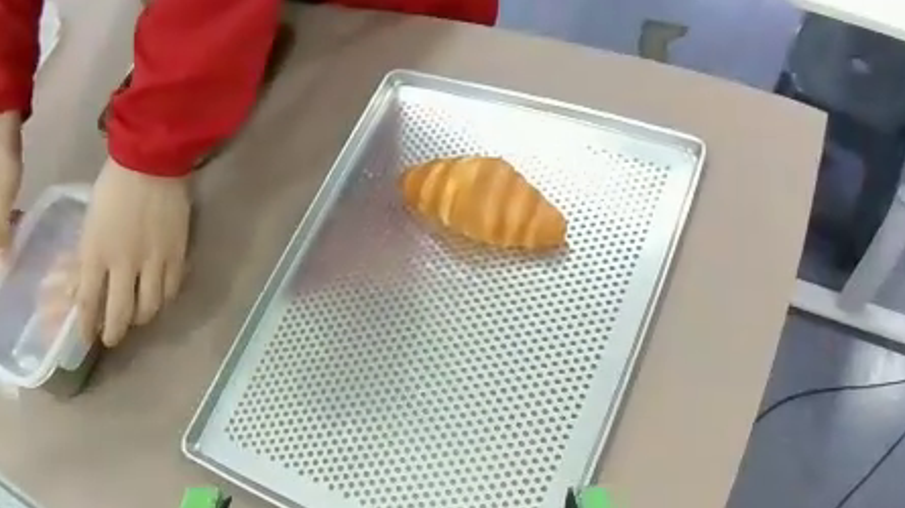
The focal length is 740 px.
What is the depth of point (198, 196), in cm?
70.1
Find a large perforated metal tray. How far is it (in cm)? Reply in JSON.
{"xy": [419, 385], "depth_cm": 56.2}
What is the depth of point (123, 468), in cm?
60.0
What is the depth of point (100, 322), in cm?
59.2
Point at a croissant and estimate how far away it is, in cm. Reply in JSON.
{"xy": [483, 200], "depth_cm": 56.5}
